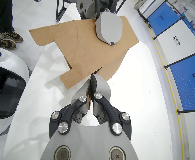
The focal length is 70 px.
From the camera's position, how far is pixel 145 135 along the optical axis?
24.5 cm

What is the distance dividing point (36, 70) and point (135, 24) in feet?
10.595

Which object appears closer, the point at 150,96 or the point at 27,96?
the point at 27,96

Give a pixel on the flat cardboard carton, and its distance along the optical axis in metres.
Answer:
(85,50), 0.120 metres

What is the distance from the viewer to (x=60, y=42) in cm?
11.0

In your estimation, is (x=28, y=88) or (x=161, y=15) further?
(x=161, y=15)

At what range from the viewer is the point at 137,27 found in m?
2.222

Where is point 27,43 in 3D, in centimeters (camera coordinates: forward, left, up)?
(80.3, 70.0, 41.4)

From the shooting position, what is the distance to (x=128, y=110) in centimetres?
24.9

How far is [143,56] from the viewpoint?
1.390ft

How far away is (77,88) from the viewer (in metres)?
0.208

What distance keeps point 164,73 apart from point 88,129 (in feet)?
9.691

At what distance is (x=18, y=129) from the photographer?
0.449 feet

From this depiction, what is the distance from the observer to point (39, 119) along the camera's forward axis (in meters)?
0.156

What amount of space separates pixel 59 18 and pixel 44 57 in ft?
3.504

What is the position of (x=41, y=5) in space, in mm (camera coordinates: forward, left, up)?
(1052, 760, 1176)

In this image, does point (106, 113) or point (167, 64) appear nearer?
point (106, 113)
